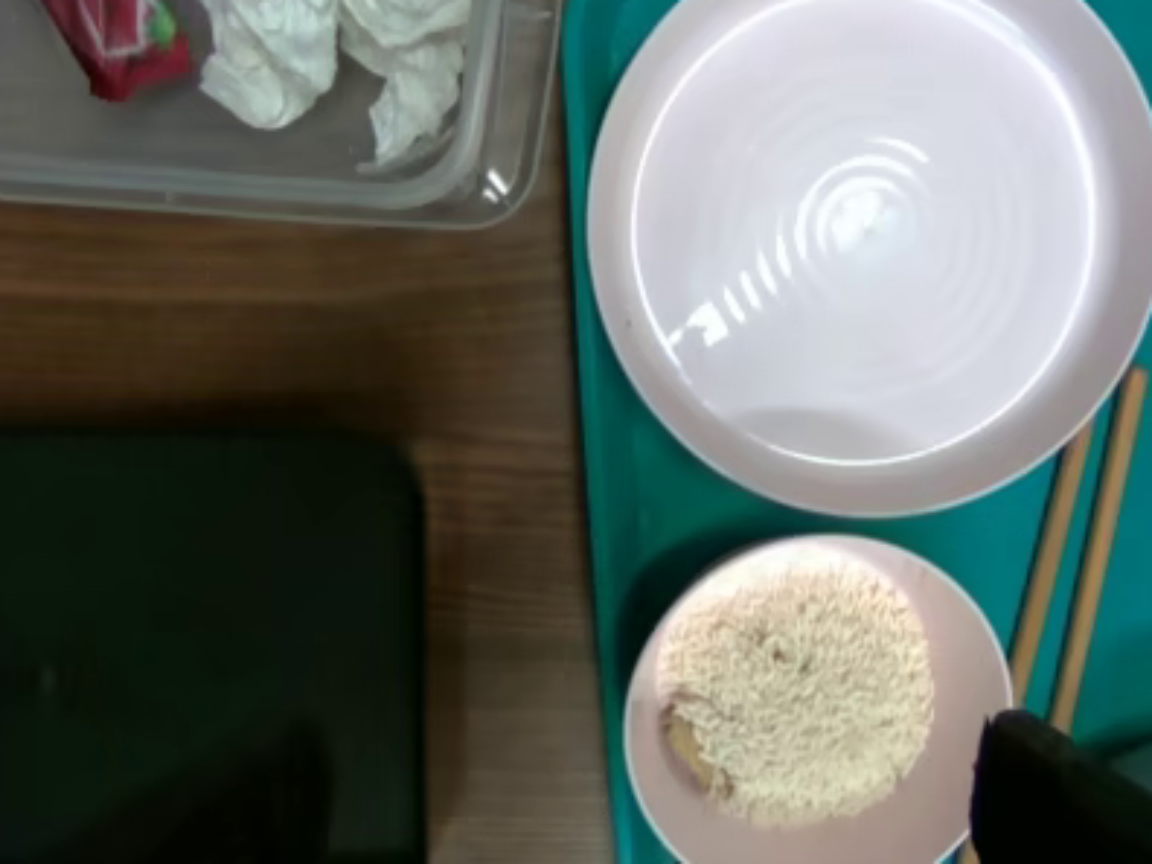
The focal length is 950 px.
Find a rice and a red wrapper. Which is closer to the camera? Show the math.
Rice: pixel (792, 653), depth ~ 31.6 cm
Red wrapper: pixel (141, 42), depth ~ 27.0 cm
Depths: 27.0 < 31.6
Closer: red wrapper
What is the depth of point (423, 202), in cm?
30.0
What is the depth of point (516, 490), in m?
0.320
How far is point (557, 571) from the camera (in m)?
0.324
